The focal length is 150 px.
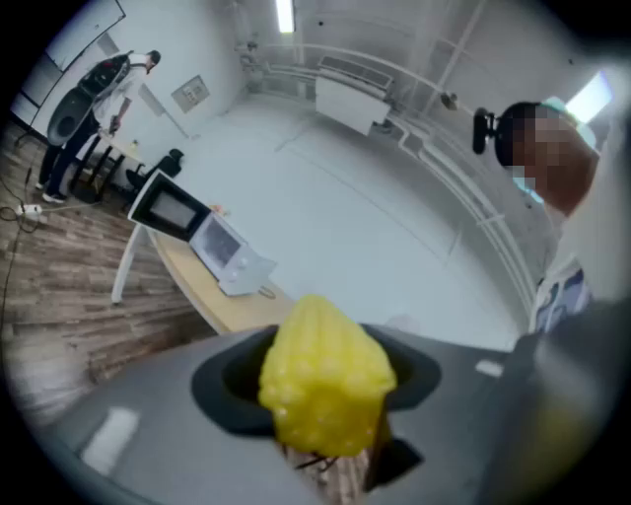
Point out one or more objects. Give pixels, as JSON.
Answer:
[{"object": "corn", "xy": [324, 383]}]

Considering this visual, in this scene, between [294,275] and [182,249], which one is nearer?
[182,249]

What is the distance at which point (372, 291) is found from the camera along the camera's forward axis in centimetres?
145.1

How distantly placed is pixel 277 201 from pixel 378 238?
117.3 centimetres

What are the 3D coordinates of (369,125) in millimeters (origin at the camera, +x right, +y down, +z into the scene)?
(627, -1528, 1411)

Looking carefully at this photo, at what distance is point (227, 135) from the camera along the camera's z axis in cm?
172.8

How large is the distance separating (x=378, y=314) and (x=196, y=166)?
305.3 cm

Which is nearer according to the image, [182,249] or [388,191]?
[182,249]

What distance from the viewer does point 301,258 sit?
58.06 inches

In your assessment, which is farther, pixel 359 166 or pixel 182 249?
pixel 359 166

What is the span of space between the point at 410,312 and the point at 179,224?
6.835 ft

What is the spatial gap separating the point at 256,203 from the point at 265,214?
18.1 centimetres

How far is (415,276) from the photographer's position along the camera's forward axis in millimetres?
1490

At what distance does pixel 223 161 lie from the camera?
1647 mm

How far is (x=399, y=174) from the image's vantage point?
171.7 cm

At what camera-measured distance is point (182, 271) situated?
0.485 meters

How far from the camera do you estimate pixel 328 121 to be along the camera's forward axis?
1.830 meters

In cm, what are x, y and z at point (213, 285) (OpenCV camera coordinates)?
(-47.3, 15.0, 59.3)
